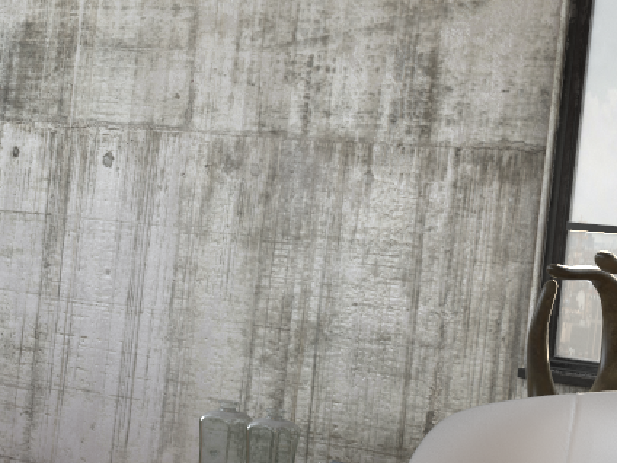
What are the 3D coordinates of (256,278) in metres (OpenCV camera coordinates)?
(-0.23, 0.21, 5.87)

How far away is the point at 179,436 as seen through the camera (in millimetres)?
6036

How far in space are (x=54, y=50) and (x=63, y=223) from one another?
2.84 feet

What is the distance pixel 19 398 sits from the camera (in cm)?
659

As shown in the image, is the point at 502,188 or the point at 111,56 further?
the point at 111,56

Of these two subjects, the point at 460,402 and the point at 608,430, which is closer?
the point at 608,430

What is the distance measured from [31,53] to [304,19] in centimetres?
162

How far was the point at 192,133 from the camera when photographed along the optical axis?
6125mm

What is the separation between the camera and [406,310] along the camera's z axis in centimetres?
543

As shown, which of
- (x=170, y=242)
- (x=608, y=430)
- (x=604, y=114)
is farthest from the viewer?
(x=170, y=242)

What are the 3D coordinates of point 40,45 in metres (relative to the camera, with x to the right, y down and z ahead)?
(-1.32, -0.92, 6.69)

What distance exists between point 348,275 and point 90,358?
1485 millimetres

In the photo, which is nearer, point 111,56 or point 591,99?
point 591,99

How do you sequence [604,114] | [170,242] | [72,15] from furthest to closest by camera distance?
[72,15] > [170,242] > [604,114]

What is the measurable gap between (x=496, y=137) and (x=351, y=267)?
864mm

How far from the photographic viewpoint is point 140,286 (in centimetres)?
623

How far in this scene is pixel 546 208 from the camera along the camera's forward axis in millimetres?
5187

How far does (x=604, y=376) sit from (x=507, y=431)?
77cm

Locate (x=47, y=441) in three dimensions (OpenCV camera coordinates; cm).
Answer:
(-126, 103, 647)

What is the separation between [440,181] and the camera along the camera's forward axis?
539cm

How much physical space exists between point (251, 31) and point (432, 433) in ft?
8.64

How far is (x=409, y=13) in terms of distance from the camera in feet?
18.2

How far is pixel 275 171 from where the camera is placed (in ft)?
19.2
